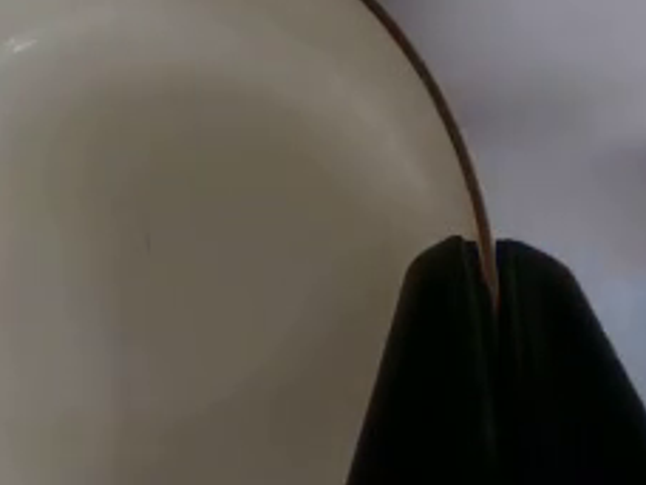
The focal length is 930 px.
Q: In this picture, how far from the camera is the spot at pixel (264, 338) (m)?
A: 0.162m, roughly.
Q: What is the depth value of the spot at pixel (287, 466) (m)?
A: That's 0.159m.
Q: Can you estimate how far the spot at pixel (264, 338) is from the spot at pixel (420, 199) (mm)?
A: roughly 38mm
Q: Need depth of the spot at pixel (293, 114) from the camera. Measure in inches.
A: Approximately 6.2in.
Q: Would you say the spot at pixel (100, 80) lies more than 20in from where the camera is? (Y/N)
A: N.
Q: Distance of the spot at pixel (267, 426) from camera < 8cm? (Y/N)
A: N.
